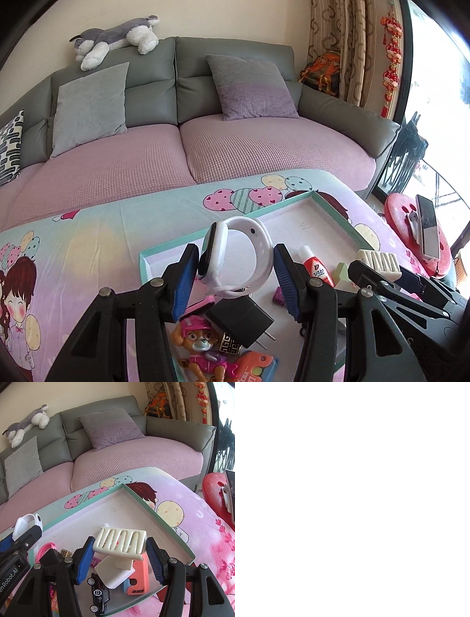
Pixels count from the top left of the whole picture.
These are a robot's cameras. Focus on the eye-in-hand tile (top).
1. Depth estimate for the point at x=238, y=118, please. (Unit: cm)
69.5cm, roughly.
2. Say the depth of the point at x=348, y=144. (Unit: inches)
About 24.6in from the camera.
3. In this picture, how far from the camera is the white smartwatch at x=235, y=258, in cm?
Estimated at 22.8cm.
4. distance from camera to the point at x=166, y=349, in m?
Somewhere near 0.042m.
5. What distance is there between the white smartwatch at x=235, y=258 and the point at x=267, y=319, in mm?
101mm
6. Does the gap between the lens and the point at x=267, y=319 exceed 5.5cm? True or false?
True.
